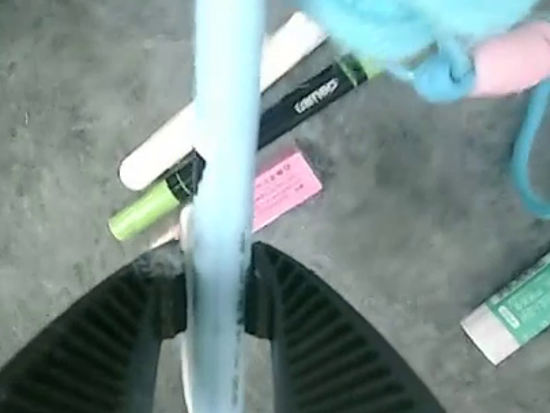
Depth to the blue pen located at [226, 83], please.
roughly 100mm
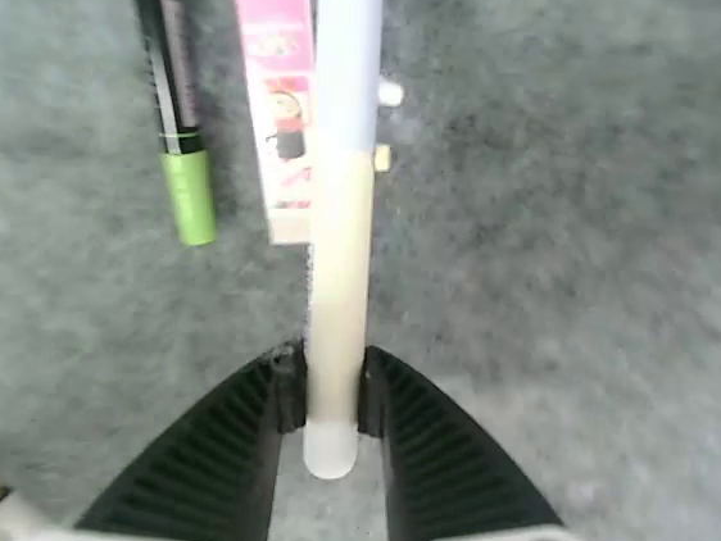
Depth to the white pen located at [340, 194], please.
roughly 117mm
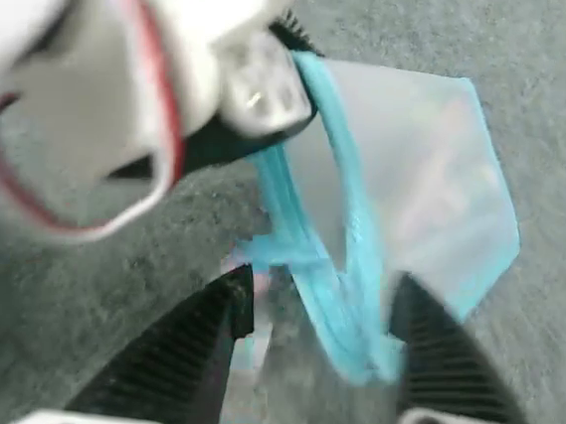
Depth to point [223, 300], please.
roughly 112mm
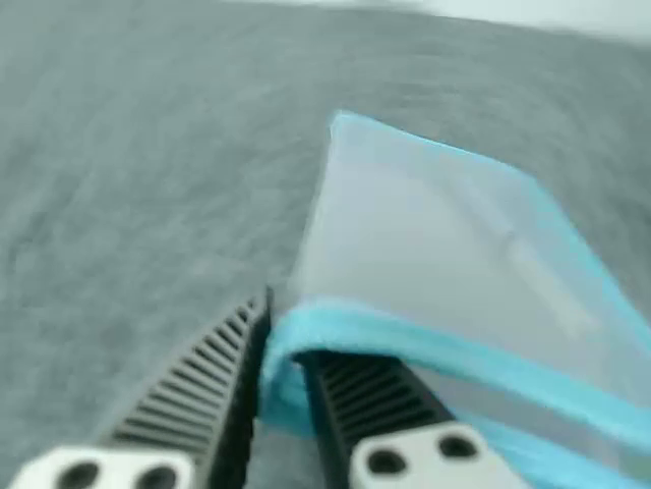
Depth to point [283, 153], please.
roughly 284mm
